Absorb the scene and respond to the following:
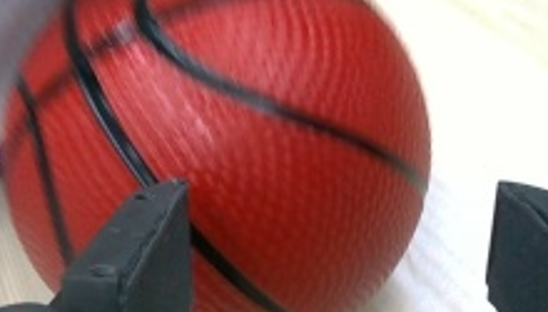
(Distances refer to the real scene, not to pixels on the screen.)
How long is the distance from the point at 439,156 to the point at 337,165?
123mm

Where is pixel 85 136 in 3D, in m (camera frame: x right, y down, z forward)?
(-0.043, -0.004, 0.126)

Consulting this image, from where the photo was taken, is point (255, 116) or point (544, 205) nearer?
point (544, 205)

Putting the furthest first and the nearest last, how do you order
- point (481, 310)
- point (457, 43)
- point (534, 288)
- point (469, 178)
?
point (457, 43), point (469, 178), point (481, 310), point (534, 288)

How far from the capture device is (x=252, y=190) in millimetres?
123

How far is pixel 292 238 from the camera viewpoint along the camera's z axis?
128 millimetres

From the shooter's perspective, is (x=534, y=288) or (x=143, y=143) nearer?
(x=534, y=288)

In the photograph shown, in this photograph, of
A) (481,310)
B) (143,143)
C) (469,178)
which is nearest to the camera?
(143,143)

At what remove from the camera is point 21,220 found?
13.9 cm

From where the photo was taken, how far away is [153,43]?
0.416ft

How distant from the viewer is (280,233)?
0.127 m

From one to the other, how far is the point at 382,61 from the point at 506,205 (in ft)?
0.199

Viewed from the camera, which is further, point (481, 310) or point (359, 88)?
point (481, 310)

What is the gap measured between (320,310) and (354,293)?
1.1 cm

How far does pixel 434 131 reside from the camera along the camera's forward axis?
0.807 ft

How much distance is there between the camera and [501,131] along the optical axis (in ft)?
0.788

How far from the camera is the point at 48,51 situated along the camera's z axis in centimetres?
13.8

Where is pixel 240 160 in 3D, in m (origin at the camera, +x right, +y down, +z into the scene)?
(-0.007, 0.001, 0.122)

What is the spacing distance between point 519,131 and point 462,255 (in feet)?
0.233

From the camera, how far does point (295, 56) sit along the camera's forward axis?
5.07 inches

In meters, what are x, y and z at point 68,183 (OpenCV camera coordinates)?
(-0.048, 0.007, 0.128)

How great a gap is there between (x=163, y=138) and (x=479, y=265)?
13.7cm

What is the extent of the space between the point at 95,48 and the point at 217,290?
64mm
